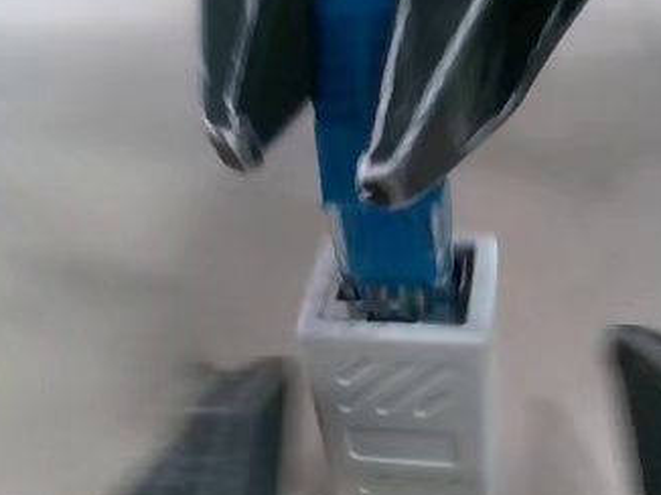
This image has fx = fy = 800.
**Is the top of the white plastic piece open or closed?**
open

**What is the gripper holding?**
a blue plug or connector

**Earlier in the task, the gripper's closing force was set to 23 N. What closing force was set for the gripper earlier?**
23 N

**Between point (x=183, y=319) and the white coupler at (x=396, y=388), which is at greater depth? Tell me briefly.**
I'd go with point (x=183, y=319).

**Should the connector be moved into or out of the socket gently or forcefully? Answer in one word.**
gently

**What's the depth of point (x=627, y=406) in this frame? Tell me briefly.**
I'd say 0.100 m.

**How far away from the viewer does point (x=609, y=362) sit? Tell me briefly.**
0.105 m from the camera.

